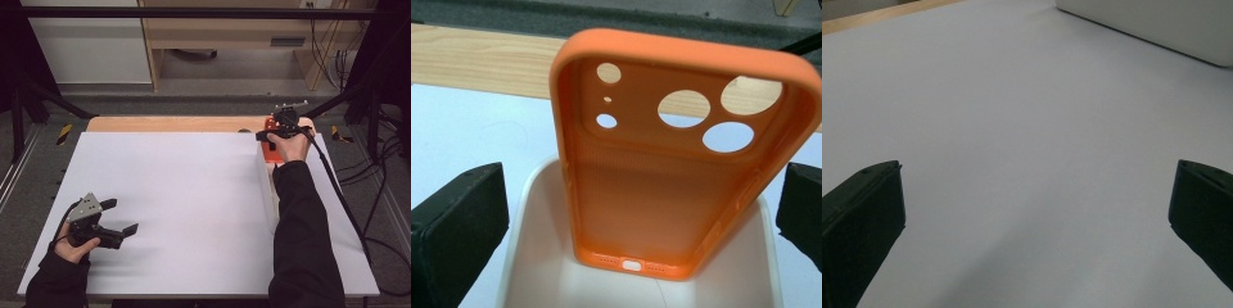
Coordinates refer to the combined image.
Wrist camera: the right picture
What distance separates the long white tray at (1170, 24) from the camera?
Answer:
35.4 cm
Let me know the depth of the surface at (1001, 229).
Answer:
16.5 cm
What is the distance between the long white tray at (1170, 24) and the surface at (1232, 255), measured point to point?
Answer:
35.8 cm
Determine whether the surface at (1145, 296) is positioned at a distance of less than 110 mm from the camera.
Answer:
nope
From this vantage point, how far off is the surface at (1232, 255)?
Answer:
7.4 cm
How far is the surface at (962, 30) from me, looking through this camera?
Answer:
35.4 cm
